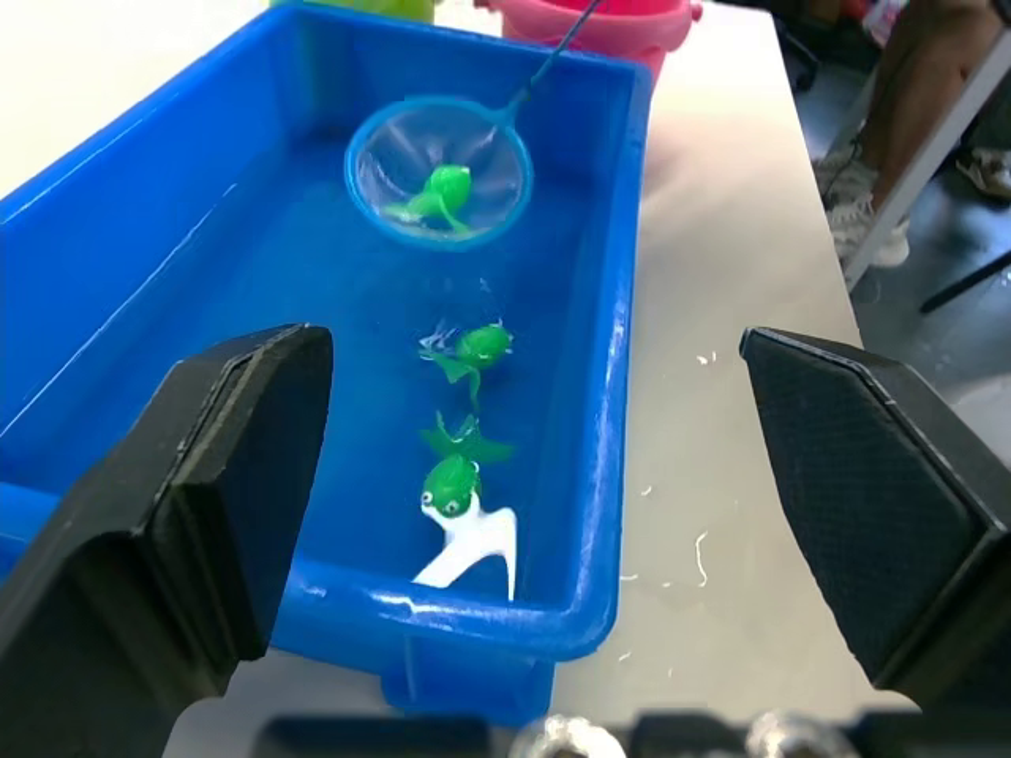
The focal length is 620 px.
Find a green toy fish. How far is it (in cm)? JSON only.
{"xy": [451, 496], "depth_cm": 19.5}
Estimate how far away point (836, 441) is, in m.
0.075
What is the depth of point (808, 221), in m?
0.380
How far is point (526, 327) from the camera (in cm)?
25.9
